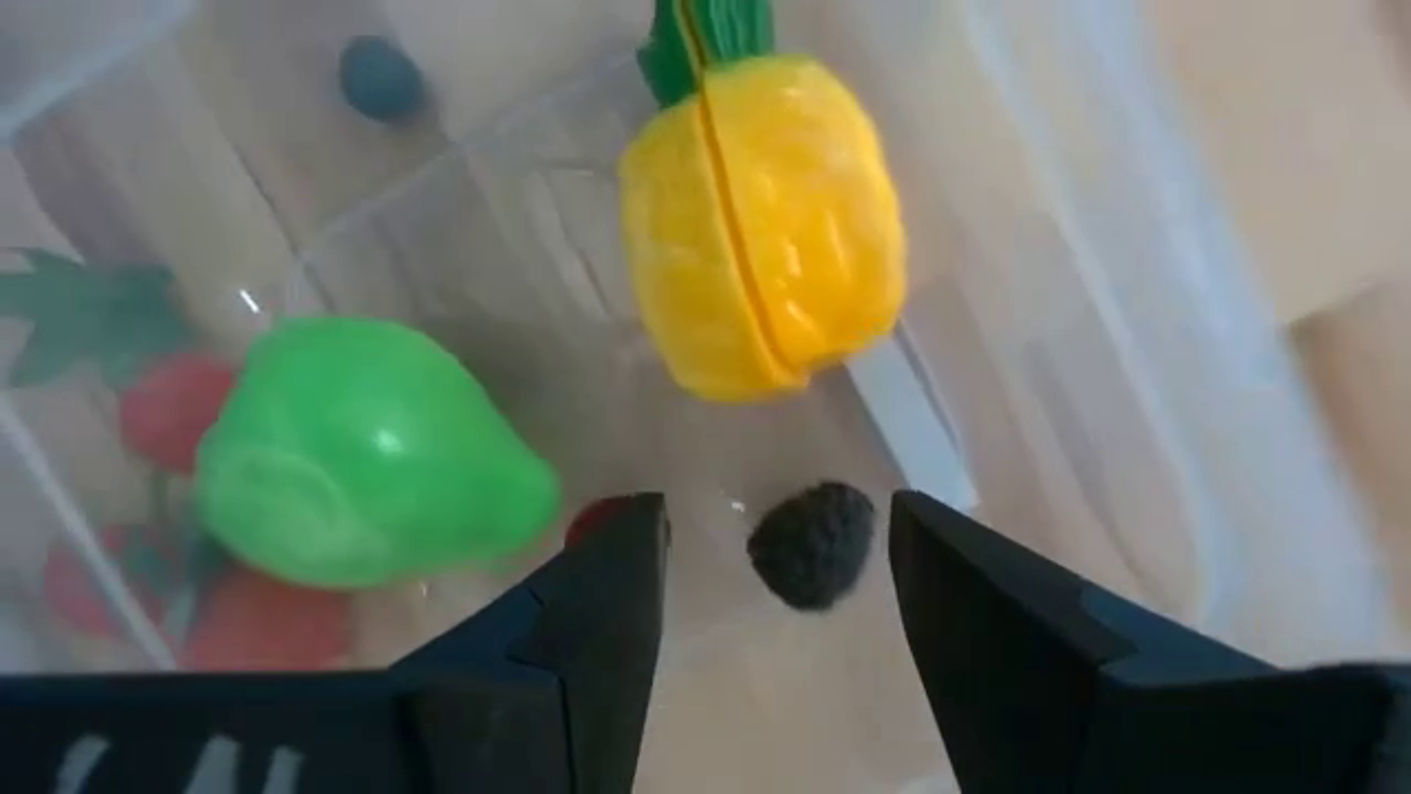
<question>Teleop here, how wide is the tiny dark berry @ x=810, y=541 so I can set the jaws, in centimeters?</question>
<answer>2.9 centimeters</answer>
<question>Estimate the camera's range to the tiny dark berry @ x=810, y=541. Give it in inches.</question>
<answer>5.9 inches</answer>
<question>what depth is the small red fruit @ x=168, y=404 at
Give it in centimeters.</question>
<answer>16.2 centimeters</answer>
